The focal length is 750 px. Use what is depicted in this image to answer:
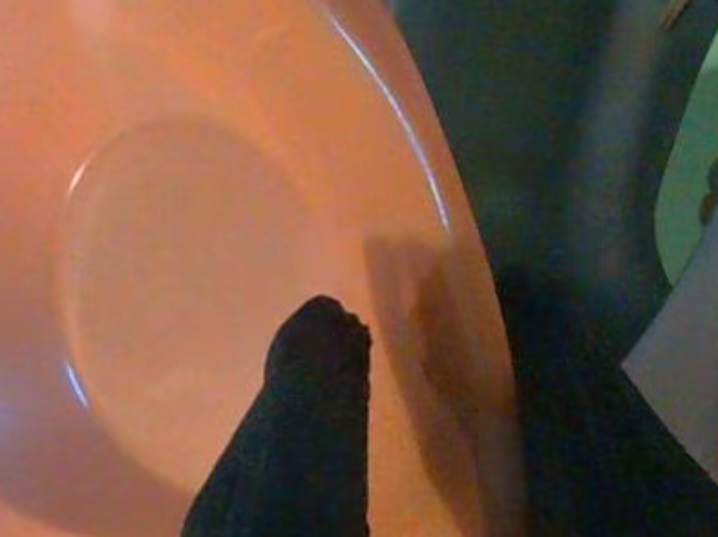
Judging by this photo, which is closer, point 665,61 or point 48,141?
point 48,141

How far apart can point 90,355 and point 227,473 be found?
14.0cm

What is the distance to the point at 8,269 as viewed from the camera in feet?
0.632

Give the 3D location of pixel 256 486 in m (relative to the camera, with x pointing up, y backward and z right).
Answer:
(-0.020, -0.066, -0.009)

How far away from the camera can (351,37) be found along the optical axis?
7.6 cm

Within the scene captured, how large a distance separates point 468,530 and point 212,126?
95 mm

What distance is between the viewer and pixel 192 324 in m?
0.168

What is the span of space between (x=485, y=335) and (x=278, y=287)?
7.4cm

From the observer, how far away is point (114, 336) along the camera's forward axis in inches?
7.41

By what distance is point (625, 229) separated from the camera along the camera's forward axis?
1.431ft

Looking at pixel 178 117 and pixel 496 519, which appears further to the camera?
pixel 178 117

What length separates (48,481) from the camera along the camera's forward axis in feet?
0.647

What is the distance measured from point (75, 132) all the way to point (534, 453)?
137 mm

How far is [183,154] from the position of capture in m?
0.154

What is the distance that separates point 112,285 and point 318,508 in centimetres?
13.3

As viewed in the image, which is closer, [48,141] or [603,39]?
[48,141]

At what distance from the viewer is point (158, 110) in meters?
0.152

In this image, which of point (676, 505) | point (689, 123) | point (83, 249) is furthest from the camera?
point (689, 123)

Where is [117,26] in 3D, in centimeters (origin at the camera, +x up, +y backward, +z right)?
(4.5, -13.8, -4.5)

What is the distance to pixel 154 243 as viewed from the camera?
0.556 ft

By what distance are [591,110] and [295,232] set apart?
379 mm

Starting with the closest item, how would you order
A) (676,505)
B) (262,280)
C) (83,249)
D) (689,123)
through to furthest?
(676,505), (262,280), (83,249), (689,123)

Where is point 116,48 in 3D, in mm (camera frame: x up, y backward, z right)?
(43, -144, -48)
